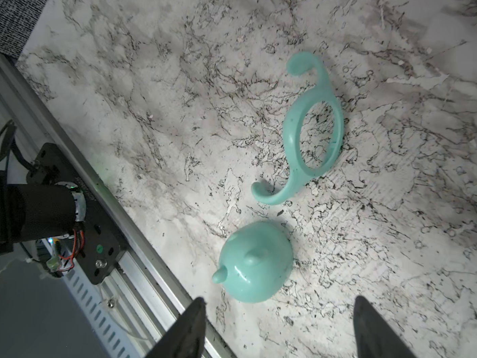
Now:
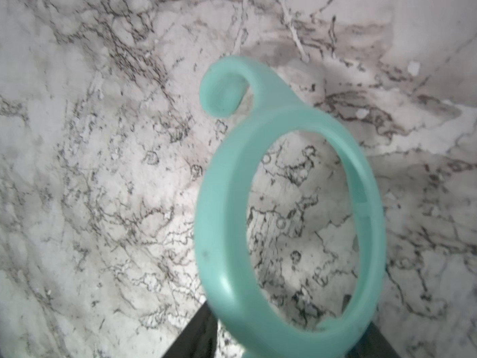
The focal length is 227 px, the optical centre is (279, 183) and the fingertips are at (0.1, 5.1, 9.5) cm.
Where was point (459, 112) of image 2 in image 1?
[439, 75]
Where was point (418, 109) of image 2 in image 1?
[424, 68]
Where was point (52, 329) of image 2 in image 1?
[148, 141]
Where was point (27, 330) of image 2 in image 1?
[120, 139]
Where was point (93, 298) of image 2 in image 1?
[195, 125]
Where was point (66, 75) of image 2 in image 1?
out of view
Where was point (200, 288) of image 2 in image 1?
[282, 129]
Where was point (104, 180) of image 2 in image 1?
[226, 52]
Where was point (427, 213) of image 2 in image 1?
[413, 112]
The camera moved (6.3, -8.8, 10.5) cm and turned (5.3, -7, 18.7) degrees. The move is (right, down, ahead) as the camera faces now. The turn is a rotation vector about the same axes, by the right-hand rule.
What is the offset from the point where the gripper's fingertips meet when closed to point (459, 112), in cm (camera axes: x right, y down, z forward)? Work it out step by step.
Match in image 1: (439, 75)
Lens distortion: small, but non-square pixels can throw off triangulation
Depth by eye: about 8.1 cm
Right of the camera: about 6.4 cm
Down from the camera: about -2.3 cm
From the fingertips = (right, down, depth) - fingertips = (6.4, -2.3, 8.1) - (0.1, 5.1, 9.5) = (6.3, -7.4, -1.4) cm
Between the fingers? no
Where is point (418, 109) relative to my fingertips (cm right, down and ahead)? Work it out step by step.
Match in image 1: (424, 68)
Lens distortion: small, but non-square pixels can throw off triangulation
Depth by eye: about 8.6 cm
Right of the camera: about 5.3 cm
Down from the camera: about -2.6 cm
From the fingertips = (right, down, depth) - fingertips = (5.3, -2.6, 8.6) - (0.1, 5.1, 9.5) = (5.2, -7.7, -0.9) cm
Between the fingers? no
